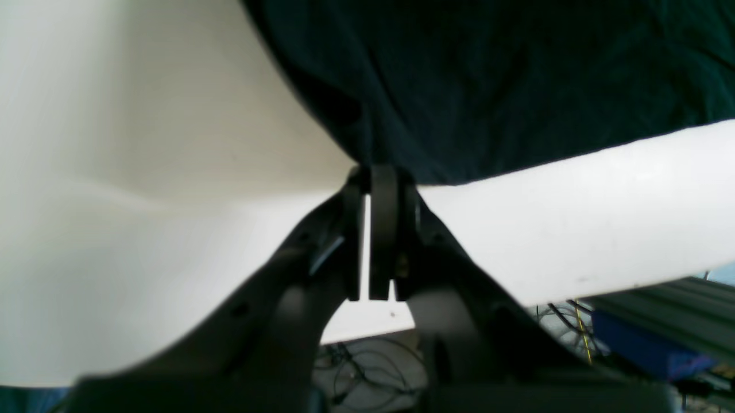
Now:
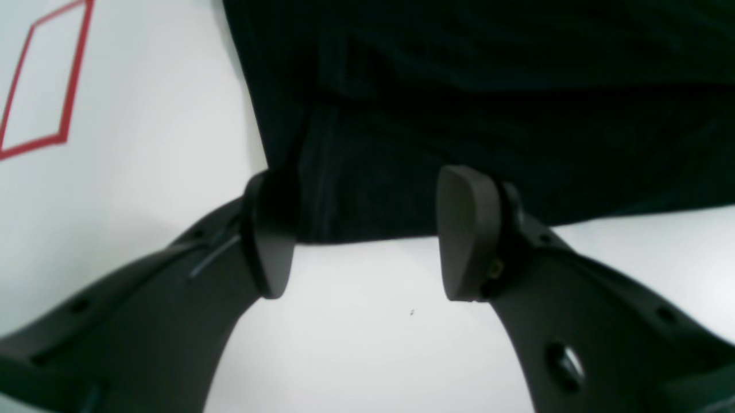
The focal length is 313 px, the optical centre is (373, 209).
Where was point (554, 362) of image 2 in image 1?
on the gripper
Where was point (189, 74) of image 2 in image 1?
out of view
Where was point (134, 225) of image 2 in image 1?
out of view
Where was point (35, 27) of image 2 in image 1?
out of view
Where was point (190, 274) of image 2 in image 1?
on the gripper
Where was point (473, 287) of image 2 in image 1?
on the gripper
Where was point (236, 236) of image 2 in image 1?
on the gripper
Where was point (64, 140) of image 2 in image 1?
out of view
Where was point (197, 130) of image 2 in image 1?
out of view
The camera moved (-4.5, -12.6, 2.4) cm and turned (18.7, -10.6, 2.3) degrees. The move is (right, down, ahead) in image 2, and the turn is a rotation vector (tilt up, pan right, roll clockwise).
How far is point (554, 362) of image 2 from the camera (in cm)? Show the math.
In image 1: it moves with the camera, so can't triangulate
Depth: about 7.0 cm
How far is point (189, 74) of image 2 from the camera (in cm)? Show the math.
In image 1: out of view, so can't triangulate
Depth: about 25.3 cm
